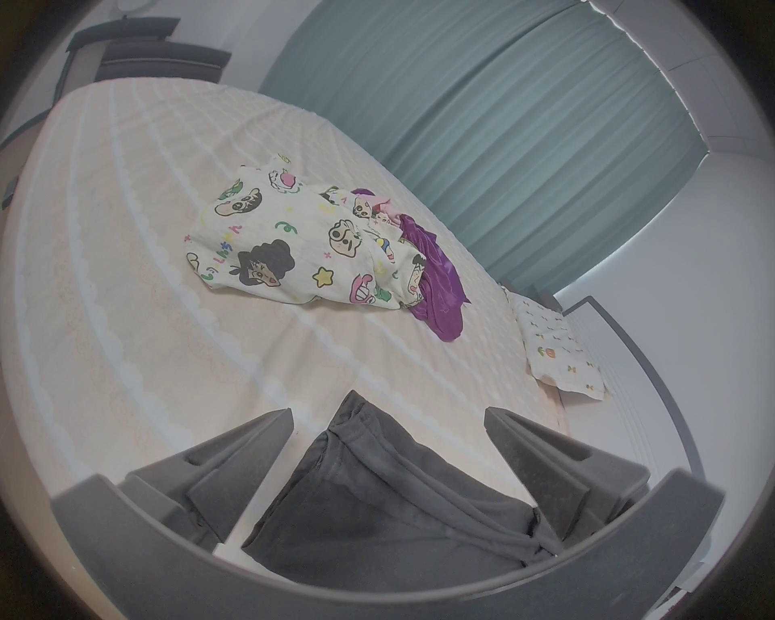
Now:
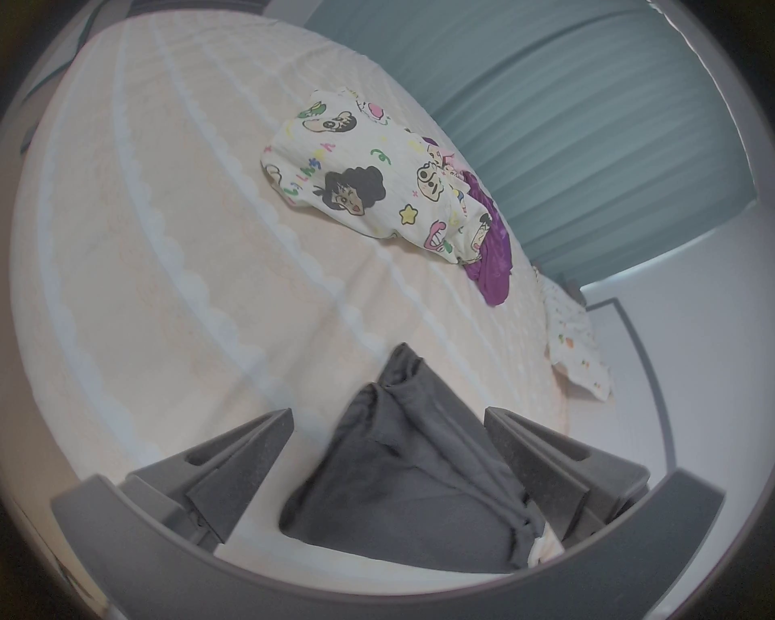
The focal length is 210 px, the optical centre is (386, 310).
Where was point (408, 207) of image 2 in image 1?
[322, 270]
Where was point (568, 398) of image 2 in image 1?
[564, 406]
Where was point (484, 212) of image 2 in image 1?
[416, 253]
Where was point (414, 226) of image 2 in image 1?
[333, 286]
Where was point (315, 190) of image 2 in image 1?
[231, 270]
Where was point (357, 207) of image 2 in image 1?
[272, 279]
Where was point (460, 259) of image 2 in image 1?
[402, 303]
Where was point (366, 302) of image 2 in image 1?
[287, 371]
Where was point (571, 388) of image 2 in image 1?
[564, 396]
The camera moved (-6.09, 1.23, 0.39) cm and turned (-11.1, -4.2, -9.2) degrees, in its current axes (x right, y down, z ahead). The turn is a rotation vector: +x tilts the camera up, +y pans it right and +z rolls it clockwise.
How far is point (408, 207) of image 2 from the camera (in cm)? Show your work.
In image 1: (322, 270)
Lens distortion: small
With the camera's turn undone = (322, 270) rotated by (11.1, 4.2, 9.2) degrees = (346, 218)
Parallax in x = 346 - 408 = -62 px
Pixels from centre = 346 - 386 = -40 px
Depth = (focal length · move right - pixels from centre · move ahead) / parallax = (210 · (-6.09) - (-40) · 0.39) / (-62) = (-1278.9 - (-15.6)) / (-62) = -1263.3 / (-62) = 20.4 cm
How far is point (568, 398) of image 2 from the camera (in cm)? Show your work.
In image 1: (564, 406)
Lens distortion: too large to triangulate
Estimated depth ≈ 72.8 cm
